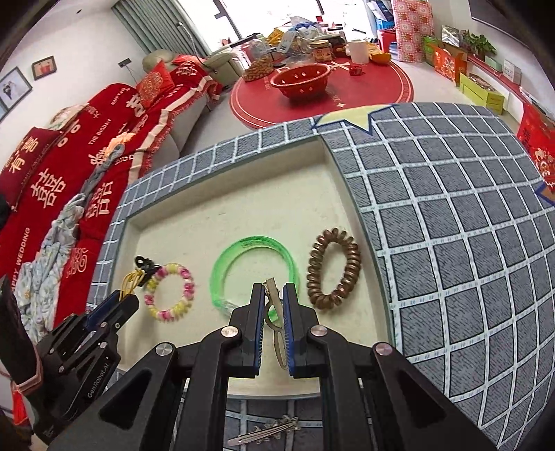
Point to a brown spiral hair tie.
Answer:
(332, 267)

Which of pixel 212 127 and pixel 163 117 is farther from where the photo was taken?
pixel 212 127

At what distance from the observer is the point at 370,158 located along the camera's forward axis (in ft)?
0.647

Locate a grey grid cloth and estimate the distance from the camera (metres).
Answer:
(451, 226), 0.135 metres

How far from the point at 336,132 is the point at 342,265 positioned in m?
0.172

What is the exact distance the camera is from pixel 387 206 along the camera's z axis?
0.547ft

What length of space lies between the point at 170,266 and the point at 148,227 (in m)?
0.106

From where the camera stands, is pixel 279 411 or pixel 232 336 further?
pixel 279 411

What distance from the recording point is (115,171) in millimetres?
831

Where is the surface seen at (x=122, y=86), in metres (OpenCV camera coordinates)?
(-1.470, -1.482, 1.307)

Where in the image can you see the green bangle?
(255, 267)

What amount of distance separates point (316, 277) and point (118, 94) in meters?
2.306

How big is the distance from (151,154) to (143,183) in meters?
0.778

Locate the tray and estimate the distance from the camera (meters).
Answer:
(222, 205), 0.237 meters

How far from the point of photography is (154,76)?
1295mm

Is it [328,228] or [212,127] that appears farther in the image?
[212,127]

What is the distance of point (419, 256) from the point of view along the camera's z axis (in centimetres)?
13.8

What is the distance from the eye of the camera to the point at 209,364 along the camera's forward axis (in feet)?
0.191

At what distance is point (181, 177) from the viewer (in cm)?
31.8

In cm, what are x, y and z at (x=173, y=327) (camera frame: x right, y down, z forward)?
(-9.8, 9.0, 18.4)

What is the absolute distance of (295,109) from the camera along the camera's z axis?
0.505 meters

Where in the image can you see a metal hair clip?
(275,326)
